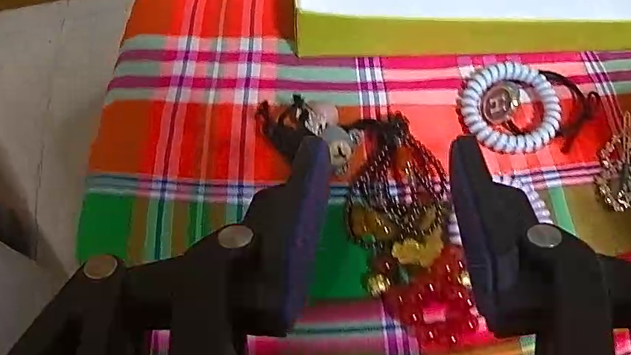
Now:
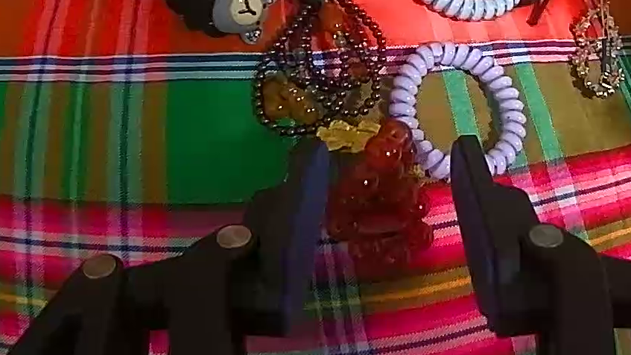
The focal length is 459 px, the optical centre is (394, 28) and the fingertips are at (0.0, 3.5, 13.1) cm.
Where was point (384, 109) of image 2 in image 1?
[445, 229]
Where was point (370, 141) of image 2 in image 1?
[435, 259]
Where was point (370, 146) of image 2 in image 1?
[435, 263]
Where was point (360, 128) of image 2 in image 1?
[427, 246]
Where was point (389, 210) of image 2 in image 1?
[445, 304]
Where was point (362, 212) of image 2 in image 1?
[425, 306]
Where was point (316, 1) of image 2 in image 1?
[392, 144]
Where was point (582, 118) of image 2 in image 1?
[601, 229]
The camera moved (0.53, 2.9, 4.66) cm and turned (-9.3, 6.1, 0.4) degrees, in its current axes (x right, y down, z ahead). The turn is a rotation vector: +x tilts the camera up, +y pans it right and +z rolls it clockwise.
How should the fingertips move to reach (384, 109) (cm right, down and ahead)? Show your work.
Same point in image 1: (445, 229)
Lens distortion: too large to triangulate
Depth ≈ 15.6 cm
Right of the camera = (x - centre x) · depth / focal length = (384 - 394) · 15.6 / 459 = -0.3 cm
Down from the camera = (y - centre y) · depth / focal length = (109 - 28) · 15.6 / 459 = 2.8 cm
From the fingertips = (right, down, depth) - fingertips = (-0.3, 2.8, 15.6) - (0.0, 3.5, 13.1) = (-0.3, -0.7, 2.5) cm
Would closing now pinch that exact spot? no
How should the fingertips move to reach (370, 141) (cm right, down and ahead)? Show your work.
Same point in image 1: (435, 259)
Lens distortion: too large to triangulate
Depth ≈ 12.5 cm
Right of the camera = (x - centre x) · depth / focal length = (370 - 394) · 12.5 / 459 = -0.7 cm
Down from the camera = (y - centre y) · depth / focal length = (141 - 28) · 12.5 / 459 = 3.1 cm
From the fingertips = (right, down, depth) - fingertips = (-0.7, 3.1, 12.5) - (0.0, 3.5, 13.1) = (-0.7, -0.4, -0.6) cm
Would closing now pinch that exact spot? yes
